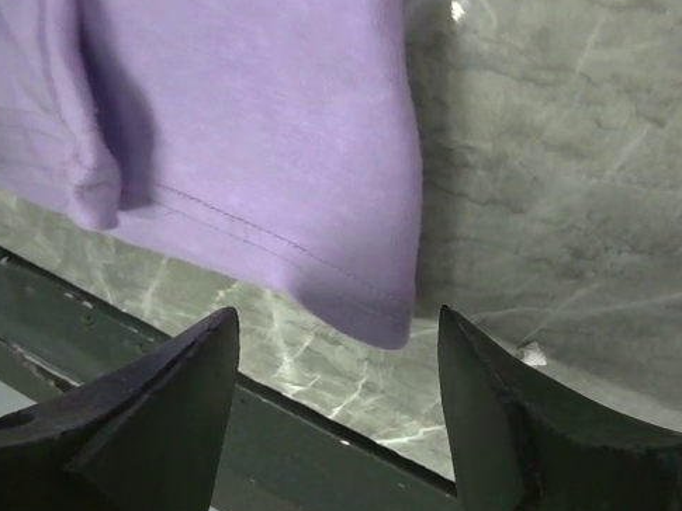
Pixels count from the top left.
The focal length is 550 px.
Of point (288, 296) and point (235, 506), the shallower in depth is point (288, 296).
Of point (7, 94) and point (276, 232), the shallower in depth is point (276, 232).
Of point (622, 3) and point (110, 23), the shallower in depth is point (622, 3).
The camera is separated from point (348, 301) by 15.5 cm.
